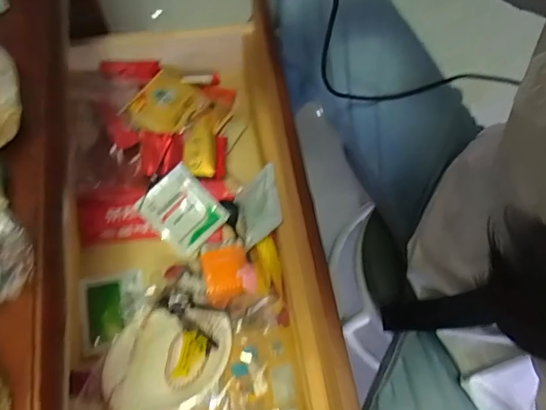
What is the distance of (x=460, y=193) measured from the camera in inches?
17.57

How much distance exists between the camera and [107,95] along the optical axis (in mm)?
557

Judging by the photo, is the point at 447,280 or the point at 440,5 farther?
the point at 440,5

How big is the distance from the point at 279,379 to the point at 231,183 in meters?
0.242

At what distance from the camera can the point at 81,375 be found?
1.382 ft

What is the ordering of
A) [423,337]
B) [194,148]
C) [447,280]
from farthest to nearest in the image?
[194,148]
[423,337]
[447,280]

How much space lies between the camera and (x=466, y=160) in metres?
0.470

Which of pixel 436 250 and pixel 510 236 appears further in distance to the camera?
pixel 436 250

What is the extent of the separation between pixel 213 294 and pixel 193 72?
0.303 metres

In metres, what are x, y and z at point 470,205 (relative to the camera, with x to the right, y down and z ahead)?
(0.188, 0.000, 0.418)

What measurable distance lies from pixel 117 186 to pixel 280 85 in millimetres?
262

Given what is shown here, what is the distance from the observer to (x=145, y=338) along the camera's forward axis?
0.449 metres

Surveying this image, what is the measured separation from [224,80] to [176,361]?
378 millimetres

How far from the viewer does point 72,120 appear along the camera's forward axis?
553 millimetres

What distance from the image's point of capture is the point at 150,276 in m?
0.510

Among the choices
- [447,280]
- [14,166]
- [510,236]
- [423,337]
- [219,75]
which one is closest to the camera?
[510,236]

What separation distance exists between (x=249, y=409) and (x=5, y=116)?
0.325m

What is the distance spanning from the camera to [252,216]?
511 millimetres

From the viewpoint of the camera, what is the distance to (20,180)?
32.3 centimetres

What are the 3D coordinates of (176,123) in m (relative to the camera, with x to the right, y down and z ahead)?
(-0.122, -0.103, 0.559)

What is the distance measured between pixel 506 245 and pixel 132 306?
1.254ft

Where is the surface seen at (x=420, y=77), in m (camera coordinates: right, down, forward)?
(0.169, -0.146, 0.505)
